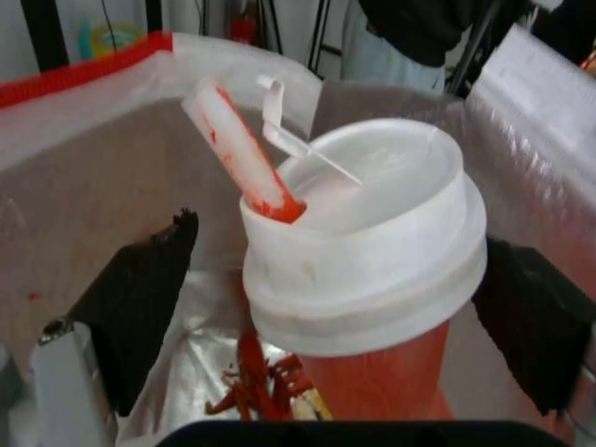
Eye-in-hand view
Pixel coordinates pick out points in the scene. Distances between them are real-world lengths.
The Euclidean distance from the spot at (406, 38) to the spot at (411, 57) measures 4.1 cm.
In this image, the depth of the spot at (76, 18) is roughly 67.2 cm.
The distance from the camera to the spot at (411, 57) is 82.2 cm.
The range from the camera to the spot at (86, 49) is 72.0 cm.
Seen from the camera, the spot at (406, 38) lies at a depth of 80.5 cm.
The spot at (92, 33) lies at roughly 73.5 cm from the camera.
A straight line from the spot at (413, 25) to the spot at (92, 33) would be 81.1 cm long.
